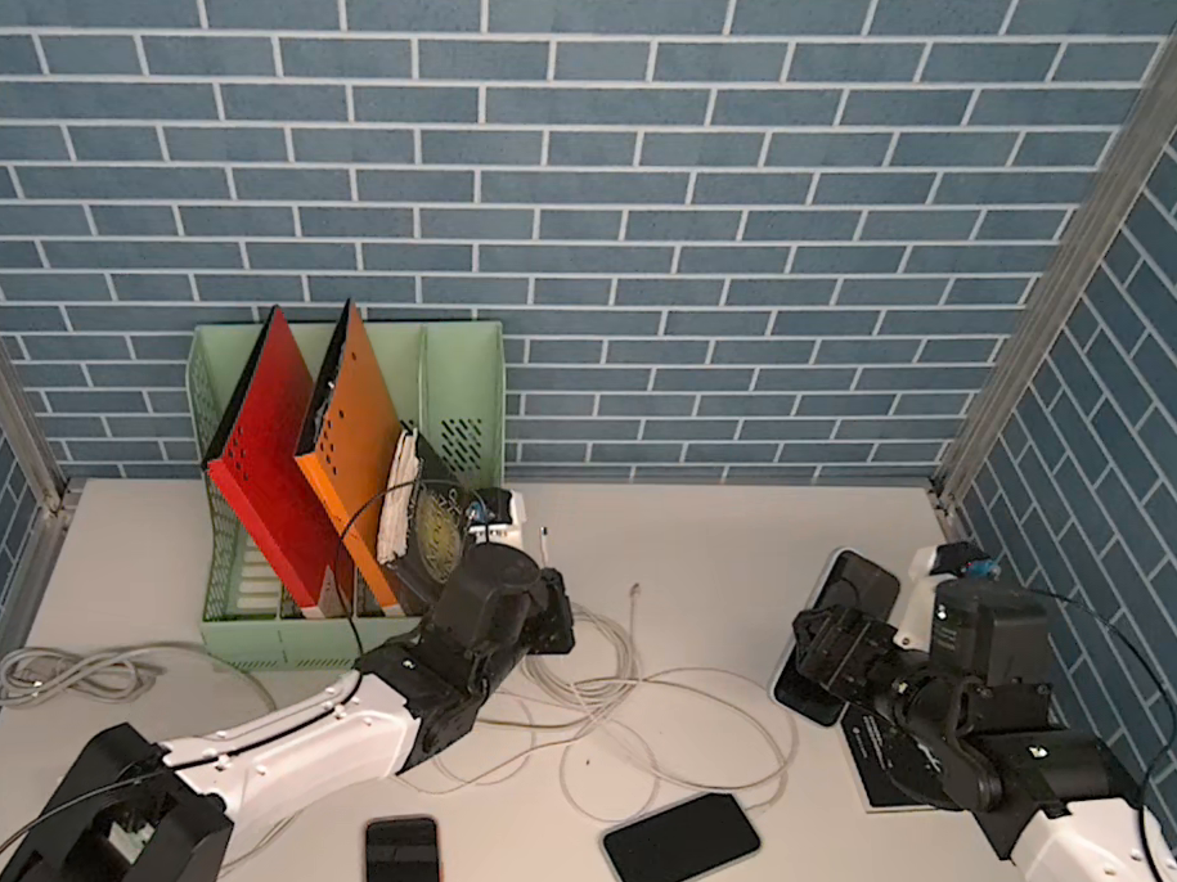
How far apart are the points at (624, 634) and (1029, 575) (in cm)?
49.2
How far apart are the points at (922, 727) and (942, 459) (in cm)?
72.5
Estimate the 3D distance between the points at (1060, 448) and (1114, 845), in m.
0.69
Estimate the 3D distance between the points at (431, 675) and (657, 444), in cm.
65.6
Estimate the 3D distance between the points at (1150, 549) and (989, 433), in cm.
31.3
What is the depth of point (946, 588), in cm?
63.2
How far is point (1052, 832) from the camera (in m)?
0.52
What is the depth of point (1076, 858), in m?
0.51
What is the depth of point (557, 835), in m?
0.93
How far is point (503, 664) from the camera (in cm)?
72.8
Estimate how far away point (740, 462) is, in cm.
124.4
